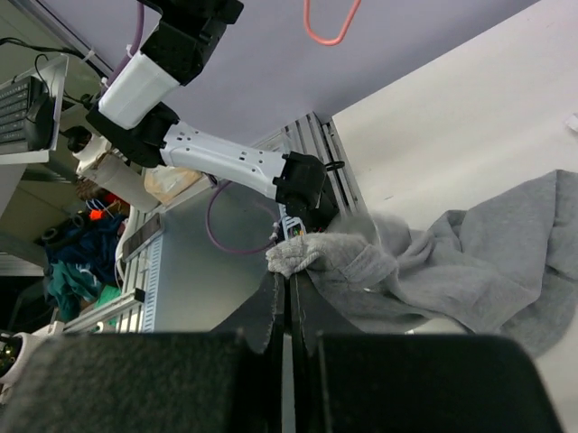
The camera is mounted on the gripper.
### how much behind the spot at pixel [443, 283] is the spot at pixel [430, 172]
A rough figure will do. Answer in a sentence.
Depth-wise, the spot at pixel [430, 172] exceeds the spot at pixel [443, 283] by 178 millimeters.

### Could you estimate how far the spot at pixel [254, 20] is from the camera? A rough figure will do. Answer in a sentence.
The estimated depth of the spot at pixel [254, 20] from the camera is 670 millimeters.

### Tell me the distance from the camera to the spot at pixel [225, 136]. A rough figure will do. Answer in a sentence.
The estimated depth of the spot at pixel [225, 136] from the camera is 868 millimeters.

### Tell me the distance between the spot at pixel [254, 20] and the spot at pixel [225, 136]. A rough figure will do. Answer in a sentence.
The 3D distance between the spot at pixel [254, 20] and the spot at pixel [225, 136] comes to 281 millimeters.

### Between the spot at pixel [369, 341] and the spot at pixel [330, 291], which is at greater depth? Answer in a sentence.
Of the spot at pixel [369, 341] and the spot at pixel [330, 291], the one farther from the camera is the spot at pixel [330, 291].

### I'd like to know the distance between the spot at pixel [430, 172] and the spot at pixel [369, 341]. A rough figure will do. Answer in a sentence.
The vector from the spot at pixel [430, 172] to the spot at pixel [369, 341] has a length of 619 millimeters.

